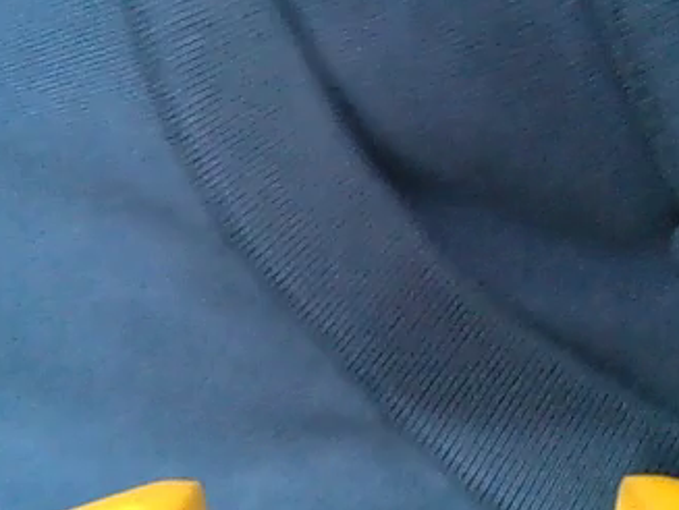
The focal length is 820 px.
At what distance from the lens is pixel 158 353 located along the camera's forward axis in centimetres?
12.7

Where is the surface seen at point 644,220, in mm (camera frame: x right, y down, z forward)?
(37, -4, 97)

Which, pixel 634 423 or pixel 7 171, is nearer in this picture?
pixel 634 423

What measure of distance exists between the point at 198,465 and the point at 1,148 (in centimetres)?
5.9

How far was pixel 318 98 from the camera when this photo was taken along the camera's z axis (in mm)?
105

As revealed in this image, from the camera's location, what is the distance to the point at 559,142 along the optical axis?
9.7cm

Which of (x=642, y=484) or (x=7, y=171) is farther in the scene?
(x=7, y=171)

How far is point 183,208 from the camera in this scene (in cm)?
11.8

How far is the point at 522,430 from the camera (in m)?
0.099

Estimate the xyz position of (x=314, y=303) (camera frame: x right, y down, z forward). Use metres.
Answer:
(-0.003, 0.006, 0.107)

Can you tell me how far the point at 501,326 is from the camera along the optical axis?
101 mm

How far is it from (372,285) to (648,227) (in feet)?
0.115

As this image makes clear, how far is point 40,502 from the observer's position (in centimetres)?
15.0

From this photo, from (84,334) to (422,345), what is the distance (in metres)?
0.059

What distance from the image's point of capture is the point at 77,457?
0.465ft

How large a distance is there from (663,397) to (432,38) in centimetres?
5.2

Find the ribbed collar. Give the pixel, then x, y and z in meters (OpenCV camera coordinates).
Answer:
[426,336], at (0.011, 0.010, 0.103)

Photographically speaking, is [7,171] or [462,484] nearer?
[462,484]
